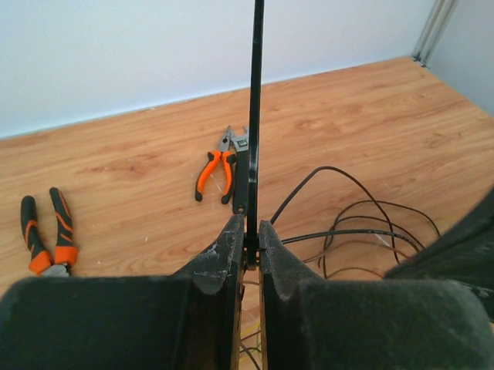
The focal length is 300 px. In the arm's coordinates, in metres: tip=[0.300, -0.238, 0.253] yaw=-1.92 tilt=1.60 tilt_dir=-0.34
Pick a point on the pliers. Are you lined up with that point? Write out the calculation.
Pliers: pixel (42, 265)
Spot straight below the gripper: (252, 349)
Error right in the image ≈ -0.260 m
Error up in the image ≈ 0.079 m
Image right, in the arm's axes = (cos(yaw), sin(yaw)) = (cos(-1.92), sin(-1.92)) = (-0.342, -0.940)
Image up, in the arm's axes = (-sin(yaw), cos(yaw)) = (0.940, -0.342)
Move = error right × image right + error up × image up = -0.260 × (-0.342, -0.940) + 0.079 × (0.940, -0.342) = (0.163, 0.217) m
Goal = tip + move = (0.300, -0.238) + (0.163, 0.217) = (0.463, -0.021) m
Distance to move = √(0.163² + 0.217²) = 0.271 m
Lined up (within 0.02 m)? 0.271 ≥ 0.02, so no
